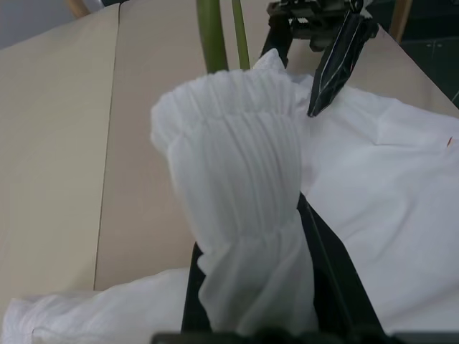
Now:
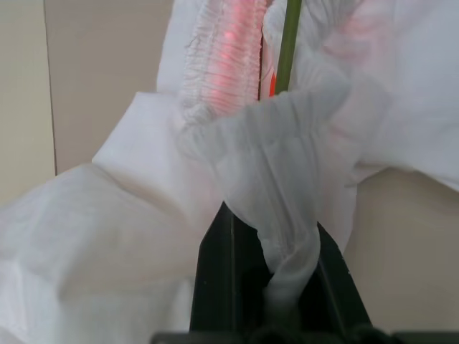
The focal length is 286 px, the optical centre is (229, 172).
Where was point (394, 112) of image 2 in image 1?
hidden
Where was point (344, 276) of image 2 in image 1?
on the gripper
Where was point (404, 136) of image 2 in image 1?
hidden
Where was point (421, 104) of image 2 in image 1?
hidden
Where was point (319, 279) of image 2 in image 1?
on the gripper
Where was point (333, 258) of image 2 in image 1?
on the gripper
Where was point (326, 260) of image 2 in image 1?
on the gripper
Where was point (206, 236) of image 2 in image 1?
on the gripper
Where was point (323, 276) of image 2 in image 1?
on the gripper
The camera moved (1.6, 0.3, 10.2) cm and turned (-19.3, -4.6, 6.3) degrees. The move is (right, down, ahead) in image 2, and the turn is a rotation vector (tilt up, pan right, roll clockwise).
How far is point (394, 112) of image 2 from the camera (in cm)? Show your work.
In image 1: hidden, so can't triangulate
Depth: about 13.0 cm
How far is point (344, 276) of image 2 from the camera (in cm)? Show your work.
In image 1: it moves with the camera, so can't triangulate
Depth: about 5.8 cm
